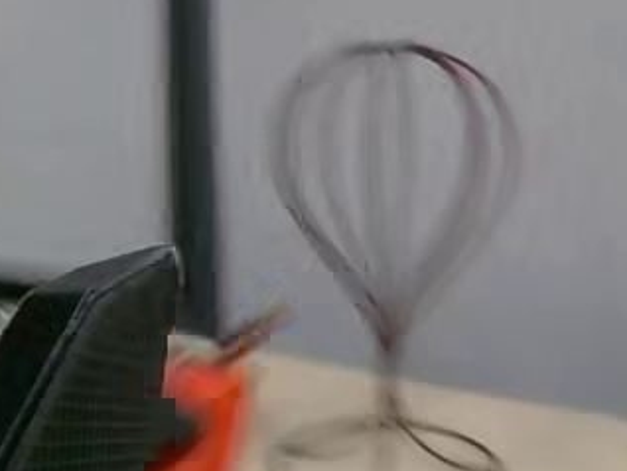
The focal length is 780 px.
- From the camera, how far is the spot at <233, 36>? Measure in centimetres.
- 80.7 cm
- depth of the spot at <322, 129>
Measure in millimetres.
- 787 mm
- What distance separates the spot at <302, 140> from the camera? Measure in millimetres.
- 798 mm
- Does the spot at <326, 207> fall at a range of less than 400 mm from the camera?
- No
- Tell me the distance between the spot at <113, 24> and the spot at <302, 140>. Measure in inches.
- 9.9 in
